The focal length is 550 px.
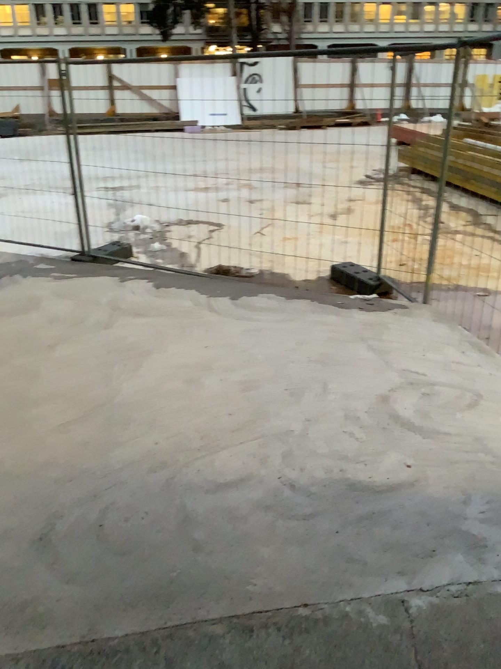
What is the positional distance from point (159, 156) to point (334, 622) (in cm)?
409

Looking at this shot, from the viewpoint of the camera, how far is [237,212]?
4.60 m

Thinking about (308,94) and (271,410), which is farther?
(308,94)

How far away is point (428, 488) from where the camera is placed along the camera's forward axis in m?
2.07

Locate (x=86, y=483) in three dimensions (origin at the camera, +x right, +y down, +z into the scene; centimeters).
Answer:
(-64, 61, 217)

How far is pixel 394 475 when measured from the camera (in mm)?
2148

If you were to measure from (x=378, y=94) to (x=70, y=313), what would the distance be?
2.68 meters

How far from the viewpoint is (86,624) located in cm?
154

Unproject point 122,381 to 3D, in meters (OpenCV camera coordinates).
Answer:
(-0.70, 0.30, 3.04)

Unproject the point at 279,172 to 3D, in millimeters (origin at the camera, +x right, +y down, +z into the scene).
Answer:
(231, -1198, 4293)

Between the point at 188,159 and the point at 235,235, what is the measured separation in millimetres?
745

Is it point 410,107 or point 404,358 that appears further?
point 410,107

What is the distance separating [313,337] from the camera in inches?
138

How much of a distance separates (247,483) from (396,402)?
0.94m

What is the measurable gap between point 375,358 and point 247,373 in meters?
0.75

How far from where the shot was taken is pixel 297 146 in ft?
13.6

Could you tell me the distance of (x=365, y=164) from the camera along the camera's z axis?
12.9 ft

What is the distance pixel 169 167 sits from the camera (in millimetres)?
4754

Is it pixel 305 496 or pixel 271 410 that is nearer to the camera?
pixel 305 496

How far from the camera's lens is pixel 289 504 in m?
2.01

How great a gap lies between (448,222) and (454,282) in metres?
0.40

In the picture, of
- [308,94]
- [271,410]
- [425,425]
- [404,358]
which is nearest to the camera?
[425,425]

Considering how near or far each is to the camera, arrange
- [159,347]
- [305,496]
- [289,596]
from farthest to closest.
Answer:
1. [159,347]
2. [305,496]
3. [289,596]
